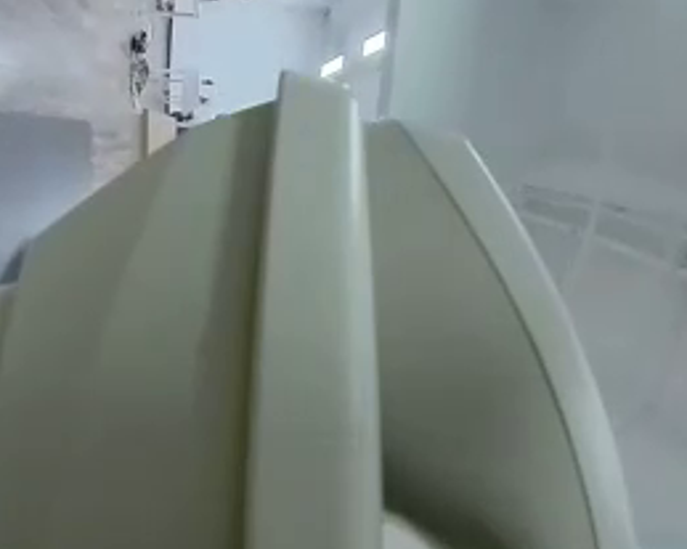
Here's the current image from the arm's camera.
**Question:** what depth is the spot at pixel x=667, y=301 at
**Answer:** around 208.0 cm

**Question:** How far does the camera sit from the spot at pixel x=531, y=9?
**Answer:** around 264.6 cm

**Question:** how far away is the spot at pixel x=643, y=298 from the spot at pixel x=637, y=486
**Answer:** around 121.3 cm

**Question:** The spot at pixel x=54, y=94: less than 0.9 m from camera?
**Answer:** no

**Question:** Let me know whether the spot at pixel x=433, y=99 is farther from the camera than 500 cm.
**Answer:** no

